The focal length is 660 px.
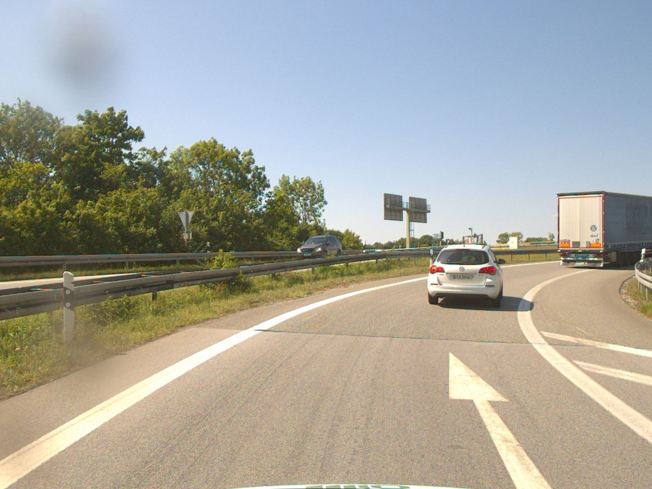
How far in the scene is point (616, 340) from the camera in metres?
11.1

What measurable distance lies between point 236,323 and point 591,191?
28.8 meters

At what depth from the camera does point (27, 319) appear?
32.2 feet

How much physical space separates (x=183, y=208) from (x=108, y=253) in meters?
9.53

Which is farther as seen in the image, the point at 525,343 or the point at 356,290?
the point at 356,290

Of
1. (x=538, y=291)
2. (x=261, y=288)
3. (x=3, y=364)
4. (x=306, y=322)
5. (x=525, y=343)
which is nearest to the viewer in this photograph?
(x=3, y=364)

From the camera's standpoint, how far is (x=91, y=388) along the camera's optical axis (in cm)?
655

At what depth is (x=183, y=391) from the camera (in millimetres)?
6555

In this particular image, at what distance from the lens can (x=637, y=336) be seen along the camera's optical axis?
11.7 m

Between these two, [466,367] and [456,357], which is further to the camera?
[456,357]

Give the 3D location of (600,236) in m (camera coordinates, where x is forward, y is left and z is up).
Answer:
(35.36, -14.74, 0.44)

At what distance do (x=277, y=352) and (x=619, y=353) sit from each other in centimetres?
512

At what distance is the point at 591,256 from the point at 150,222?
23.6m

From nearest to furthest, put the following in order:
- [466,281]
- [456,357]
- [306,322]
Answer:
1. [456,357]
2. [306,322]
3. [466,281]

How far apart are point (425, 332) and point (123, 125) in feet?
121

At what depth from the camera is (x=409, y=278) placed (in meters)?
26.6

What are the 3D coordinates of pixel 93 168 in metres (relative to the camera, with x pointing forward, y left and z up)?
(40.12, 14.18, 4.42)

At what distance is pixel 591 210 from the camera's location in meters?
35.6

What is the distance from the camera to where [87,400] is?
6088 mm

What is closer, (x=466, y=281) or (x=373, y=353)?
(x=373, y=353)

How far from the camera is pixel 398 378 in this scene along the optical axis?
24.9ft

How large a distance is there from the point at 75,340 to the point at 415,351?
4.64 m

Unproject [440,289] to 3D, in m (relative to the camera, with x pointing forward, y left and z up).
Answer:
(15.37, -2.66, -1.01)
